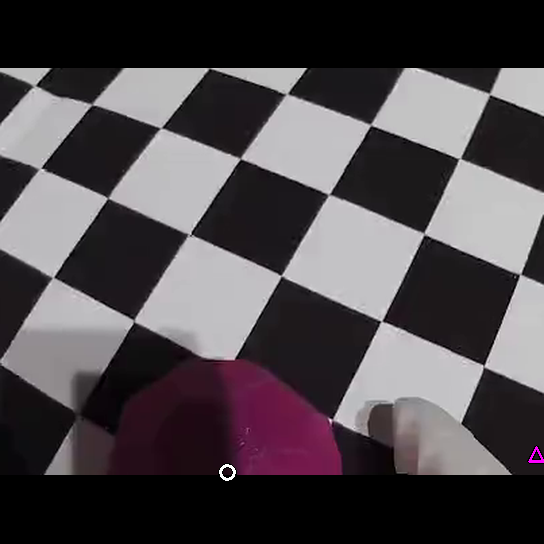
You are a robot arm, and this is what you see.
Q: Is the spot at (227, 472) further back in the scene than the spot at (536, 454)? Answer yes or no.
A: No
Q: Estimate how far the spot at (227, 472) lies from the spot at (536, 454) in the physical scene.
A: Around 5.7 cm.
